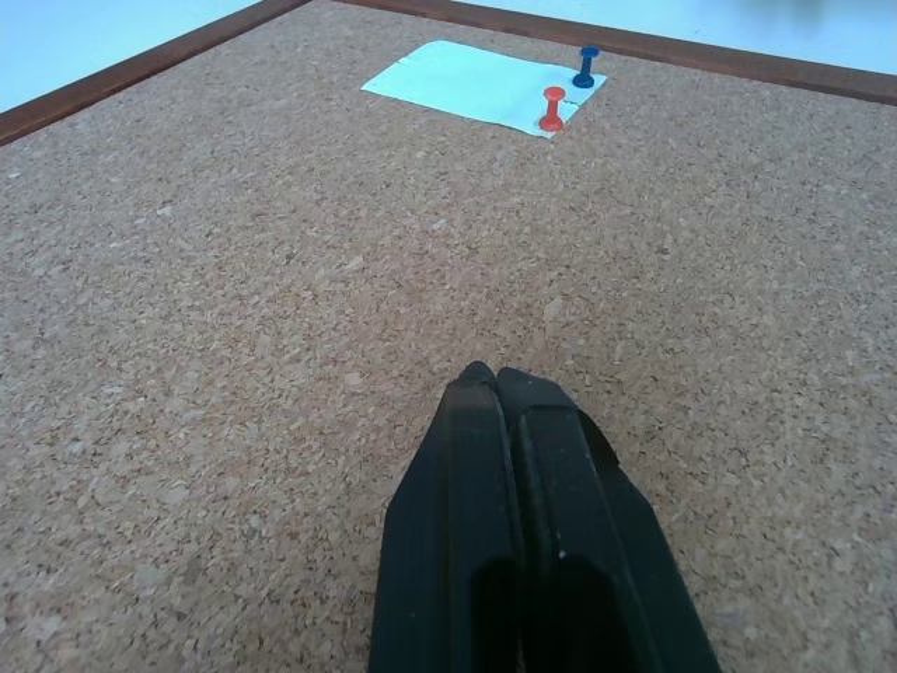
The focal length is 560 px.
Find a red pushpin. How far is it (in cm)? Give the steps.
Location: (554, 107)
Opposite edges: (550, 132), (554, 86)
Apparent size = sqrt((554 - 550)**2 + (132 - 86)**2) = 46 px
Physical size ~ 1.4 cm
Distance = focal length * physical size / apparent size = 560 * 1.4 / 46 = 17.0 cm
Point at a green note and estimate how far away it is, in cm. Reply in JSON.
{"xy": [477, 80], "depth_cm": 20.2}
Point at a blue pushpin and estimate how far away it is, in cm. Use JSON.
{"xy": [586, 66], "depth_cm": 19.4}
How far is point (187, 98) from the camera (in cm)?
20.0
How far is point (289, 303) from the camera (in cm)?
12.8
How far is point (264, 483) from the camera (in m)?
0.098
